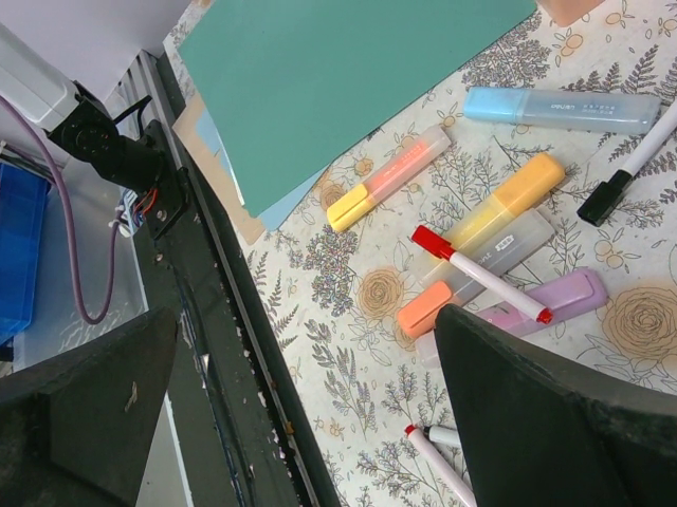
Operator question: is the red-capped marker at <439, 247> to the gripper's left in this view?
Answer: No.
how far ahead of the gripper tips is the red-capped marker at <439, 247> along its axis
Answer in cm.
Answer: 12.2 centimeters.
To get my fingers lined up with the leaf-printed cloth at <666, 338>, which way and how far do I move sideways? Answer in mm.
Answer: 191 millimeters right.
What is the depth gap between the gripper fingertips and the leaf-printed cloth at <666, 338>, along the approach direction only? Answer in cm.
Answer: 4.0 centimeters.
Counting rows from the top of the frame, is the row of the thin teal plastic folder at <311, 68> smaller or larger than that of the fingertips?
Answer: Smaller.
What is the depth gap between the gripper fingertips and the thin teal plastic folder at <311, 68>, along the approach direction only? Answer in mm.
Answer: 371 millimeters.
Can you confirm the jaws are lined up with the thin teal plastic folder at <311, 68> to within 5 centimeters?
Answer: No.
